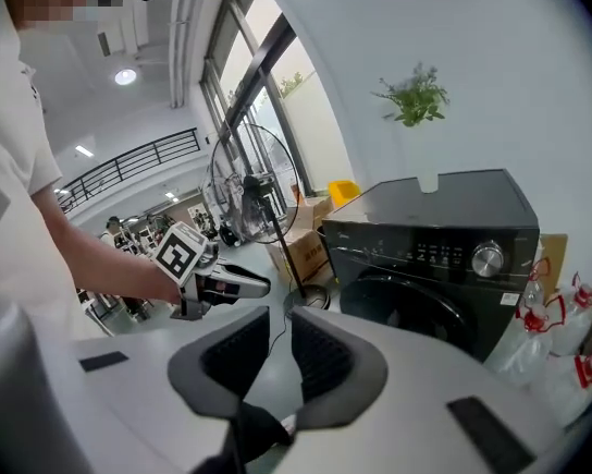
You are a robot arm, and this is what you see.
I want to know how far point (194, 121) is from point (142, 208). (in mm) approx 3055 millimetres
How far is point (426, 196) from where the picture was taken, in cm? I'd say 42.4 centimetres.
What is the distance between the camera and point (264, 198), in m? Somewhere near 1.055 metres.
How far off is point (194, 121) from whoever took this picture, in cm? I'd estimate 359.7 centimetres.
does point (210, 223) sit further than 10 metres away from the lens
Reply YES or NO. NO
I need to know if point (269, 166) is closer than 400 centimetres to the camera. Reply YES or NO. YES
